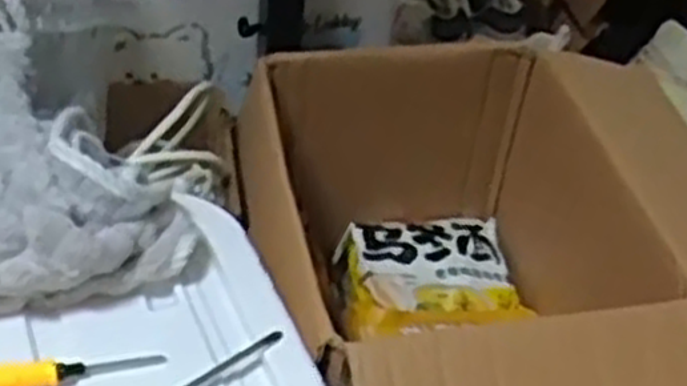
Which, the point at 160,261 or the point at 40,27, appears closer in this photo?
the point at 160,261

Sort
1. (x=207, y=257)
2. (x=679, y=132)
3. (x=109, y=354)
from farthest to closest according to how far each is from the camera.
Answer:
(x=679, y=132) > (x=207, y=257) > (x=109, y=354)

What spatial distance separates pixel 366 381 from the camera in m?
0.581

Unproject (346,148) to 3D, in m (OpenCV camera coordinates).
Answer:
(0.003, -0.039, 0.904)

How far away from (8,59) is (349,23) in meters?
0.343

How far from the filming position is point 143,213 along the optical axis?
612mm

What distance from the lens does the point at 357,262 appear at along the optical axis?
926 mm

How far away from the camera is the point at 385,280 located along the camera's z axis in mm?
900

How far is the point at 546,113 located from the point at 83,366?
1.534 feet

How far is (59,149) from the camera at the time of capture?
0.595 meters

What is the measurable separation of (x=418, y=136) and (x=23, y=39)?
354 millimetres

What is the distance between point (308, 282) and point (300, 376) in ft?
0.233

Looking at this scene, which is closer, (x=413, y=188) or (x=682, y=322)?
(x=682, y=322)

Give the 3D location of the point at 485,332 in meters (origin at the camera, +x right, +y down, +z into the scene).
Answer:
(0.083, 0.082, 0.588)

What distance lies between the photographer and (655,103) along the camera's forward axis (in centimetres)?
84.9

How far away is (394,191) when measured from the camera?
0.943 meters

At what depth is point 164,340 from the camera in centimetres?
59.9

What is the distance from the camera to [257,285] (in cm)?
63.6

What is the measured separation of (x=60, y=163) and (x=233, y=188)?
0.684 feet

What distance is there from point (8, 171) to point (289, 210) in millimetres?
185

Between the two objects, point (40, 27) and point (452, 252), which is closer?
point (40, 27)

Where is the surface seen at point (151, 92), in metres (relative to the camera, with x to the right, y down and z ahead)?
(-0.164, -0.085, 0.878)

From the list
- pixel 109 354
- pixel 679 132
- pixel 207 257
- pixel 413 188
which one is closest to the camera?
pixel 109 354
